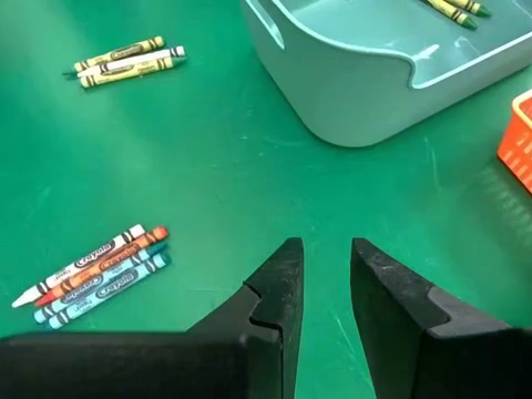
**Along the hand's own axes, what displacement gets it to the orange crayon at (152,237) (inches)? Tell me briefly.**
Shift 4.4 in left, 2.3 in down and 4.9 in forward.

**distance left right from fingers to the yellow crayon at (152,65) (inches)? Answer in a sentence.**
The lateral move that lines the hand up with the yellow crayon at (152,65) is 5.4 in left.

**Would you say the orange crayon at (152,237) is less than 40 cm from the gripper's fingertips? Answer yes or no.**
yes

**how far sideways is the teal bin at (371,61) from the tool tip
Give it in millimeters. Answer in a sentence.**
To line the gripper up with the teal bin at (371,61), it needs to move 23 mm right.

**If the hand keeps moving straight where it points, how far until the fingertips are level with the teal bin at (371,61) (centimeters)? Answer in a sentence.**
In the gripper's forward direction, the gap from the tips to the teal bin at (371,61) measures 8.3 cm.

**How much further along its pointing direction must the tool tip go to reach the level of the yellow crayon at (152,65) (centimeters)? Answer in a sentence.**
The yellow crayon at (152,65) lies ahead of the gripper tips, along the gripper axis, by 23.3 cm.

